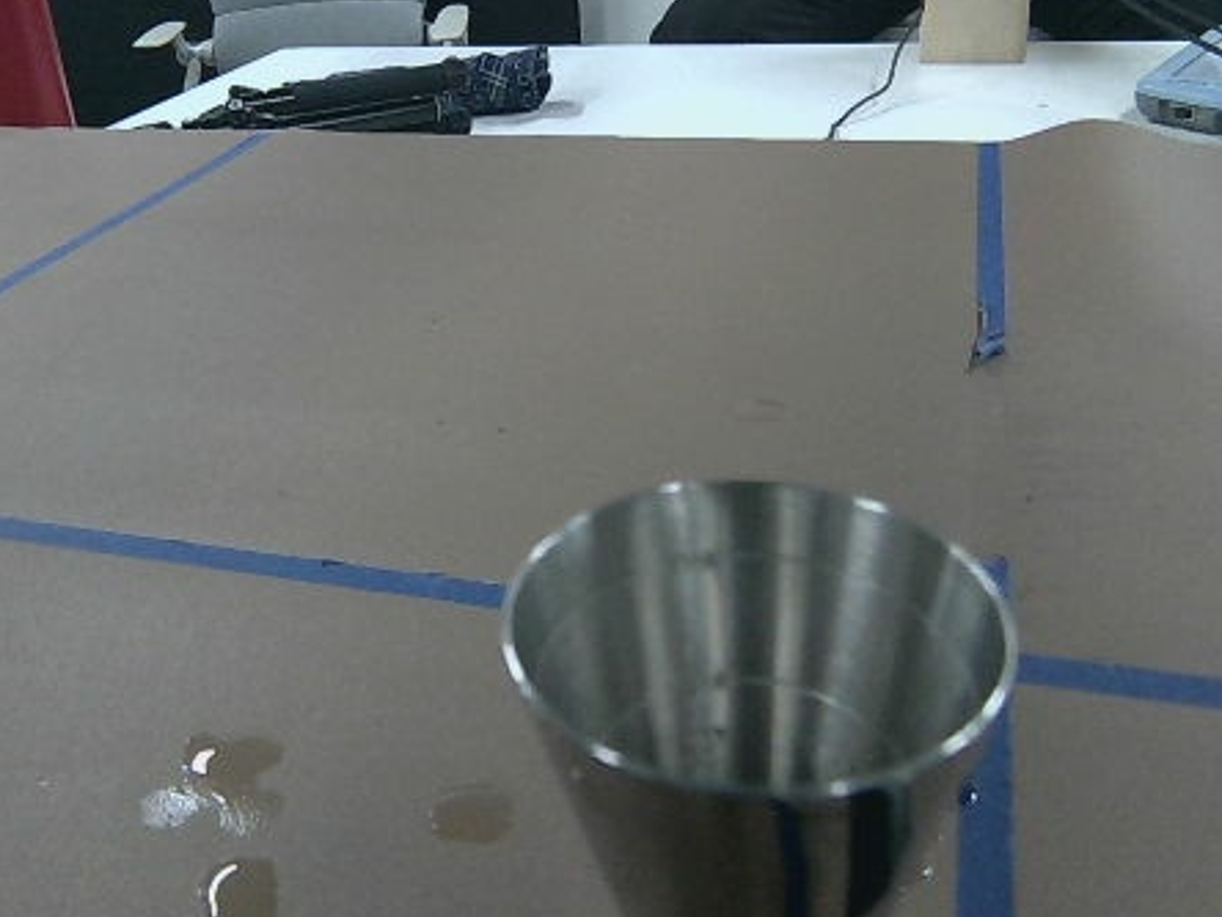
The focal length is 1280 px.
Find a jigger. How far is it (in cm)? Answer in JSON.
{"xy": [760, 670], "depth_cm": 14.2}
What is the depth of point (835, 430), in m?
0.387
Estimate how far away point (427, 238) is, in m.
0.571
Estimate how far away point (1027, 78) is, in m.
1.117
